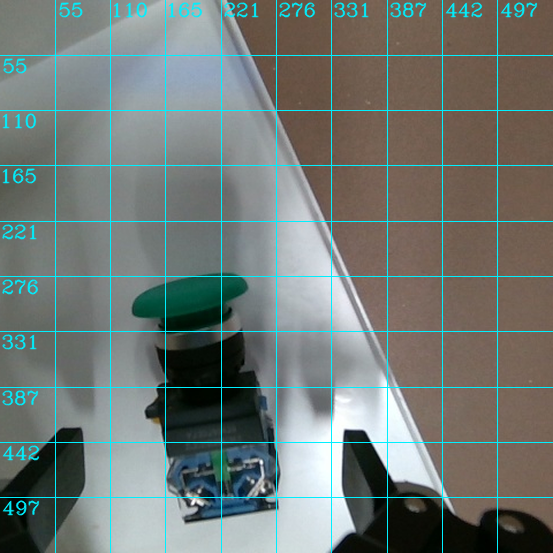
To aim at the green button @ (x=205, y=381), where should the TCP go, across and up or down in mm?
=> Left 3 millimetres, up 29 millimetres
